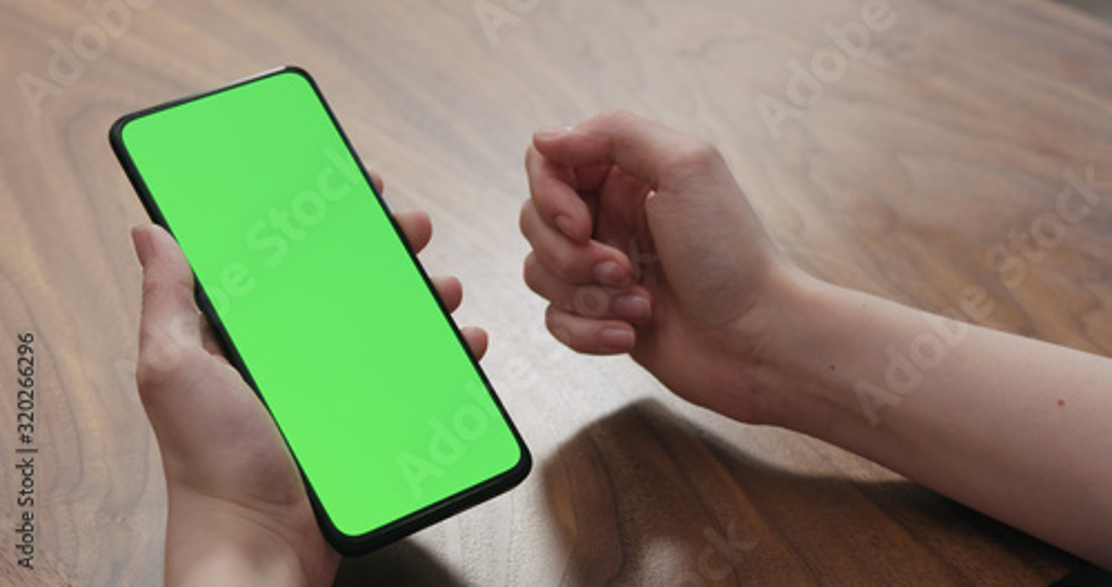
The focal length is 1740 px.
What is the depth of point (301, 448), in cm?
53.6
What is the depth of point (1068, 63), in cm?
71.0
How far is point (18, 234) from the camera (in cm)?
62.2
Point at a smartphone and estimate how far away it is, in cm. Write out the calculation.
Location: (323, 307)
Opposite edges: (194, 98), (452, 512)
Size in pixels = sqrt((452 - 194)**2 + (512 - 98)**2) = 488 px
Actual size ~ 15.8 cm
Distance = focal length * actual size / size in pixels = 1740 * 15.8 / 488 = 56.3 cm
